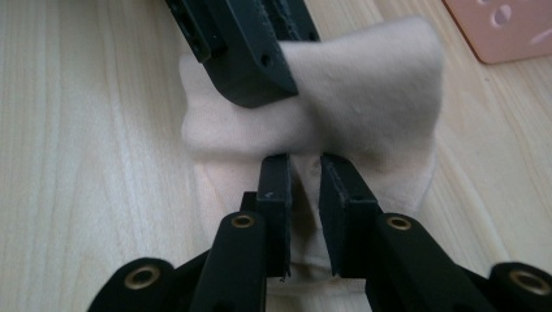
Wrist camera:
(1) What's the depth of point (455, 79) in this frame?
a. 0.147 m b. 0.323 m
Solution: a.
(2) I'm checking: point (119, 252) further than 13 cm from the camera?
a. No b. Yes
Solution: a.
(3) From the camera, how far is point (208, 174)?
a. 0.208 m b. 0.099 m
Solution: b.
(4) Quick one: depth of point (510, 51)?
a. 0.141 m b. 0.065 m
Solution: a.
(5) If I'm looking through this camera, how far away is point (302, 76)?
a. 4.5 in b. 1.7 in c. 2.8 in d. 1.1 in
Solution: c.
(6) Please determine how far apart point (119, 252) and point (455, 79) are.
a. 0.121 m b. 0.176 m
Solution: b.
